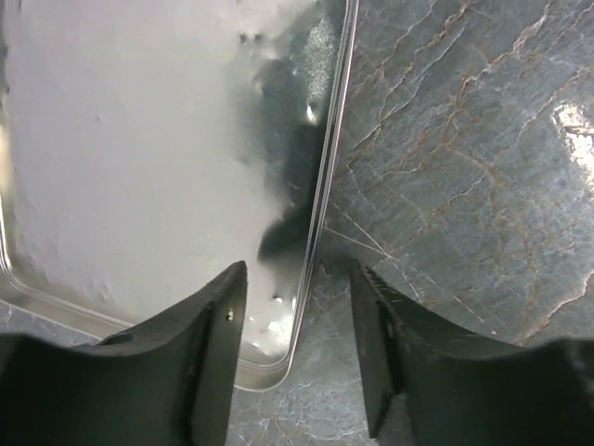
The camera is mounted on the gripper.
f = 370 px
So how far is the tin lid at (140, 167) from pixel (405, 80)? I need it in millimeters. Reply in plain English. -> My estimate is 120 millimetres.
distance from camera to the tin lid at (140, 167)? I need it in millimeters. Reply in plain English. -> 167 millimetres, roughly.
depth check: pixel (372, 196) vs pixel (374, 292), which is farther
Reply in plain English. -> Pixel (372, 196) is further.
